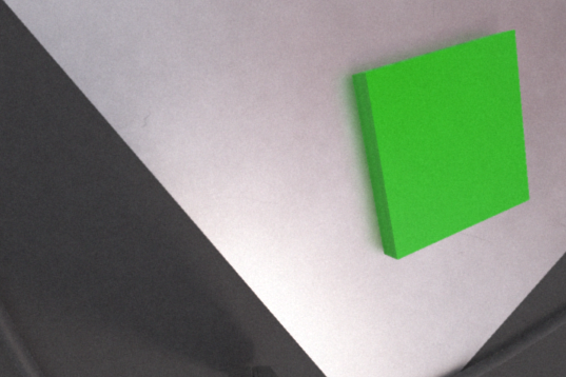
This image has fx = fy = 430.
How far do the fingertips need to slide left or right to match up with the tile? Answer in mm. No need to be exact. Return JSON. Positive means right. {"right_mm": 71}
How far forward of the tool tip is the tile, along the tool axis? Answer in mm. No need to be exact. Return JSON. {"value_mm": 18}
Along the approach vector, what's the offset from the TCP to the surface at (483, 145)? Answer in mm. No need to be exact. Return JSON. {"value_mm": 24}
